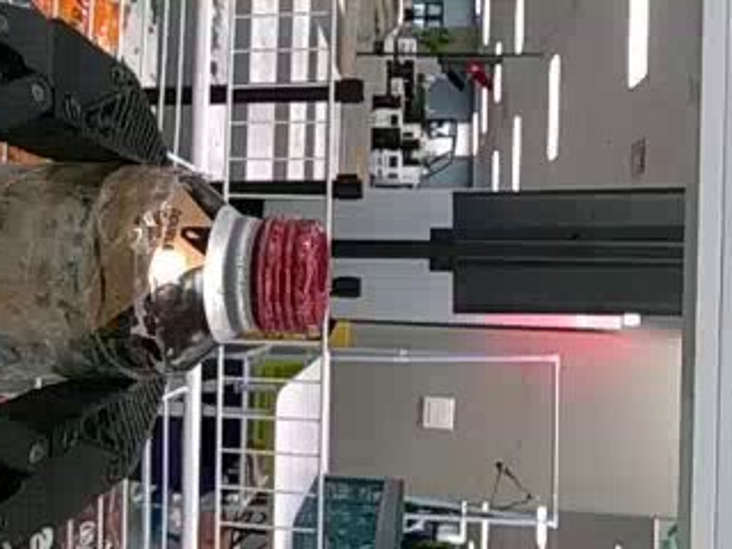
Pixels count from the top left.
**Which is nearer to the camera, would you say: the spot at pixel (669, 85) or the spot at pixel (412, 124)? Reply in plain English.**
Of the spot at pixel (669, 85) and the spot at pixel (412, 124), nearest the camera position is the spot at pixel (669, 85).

**Find the distance between the spot at pixel (174, 442) and the camera. Use cm. Reply in plain English.**
From the lens, the spot at pixel (174, 442) is about 151 centimeters away.

**closest to cam between the spot at pixel (609, 42) and the spot at pixel (710, 207)? Reply in plain English.**
When the spot at pixel (609, 42) and the spot at pixel (710, 207) are compared by distance to the camera, the closer is the spot at pixel (710, 207).

**Depth reading at the spot at pixel (536, 300) (cm)? Reply in plain English.**
The spot at pixel (536, 300) has a depth from the camera of 131 centimeters.

**In three-dimensional space, how far apart are the spot at pixel (174, 442) and the spot at pixel (383, 213) (cm)? Reply in plain English.**
From the spot at pixel (174, 442) to the spot at pixel (383, 213) it is 118 centimeters.

**distance from camera to the spot at pixel (383, 213) (cm)? Reply in plain English.**
Looking through the camera, the spot at pixel (383, 213) is about 209 centimeters away.

**In three-dimensional space, how far apart are the spot at pixel (412, 124) and the spot at pixel (609, 42) (cm)? Reply in plain English.**
The real-world distance between the spot at pixel (412, 124) and the spot at pixel (609, 42) is approximately 499 centimeters.

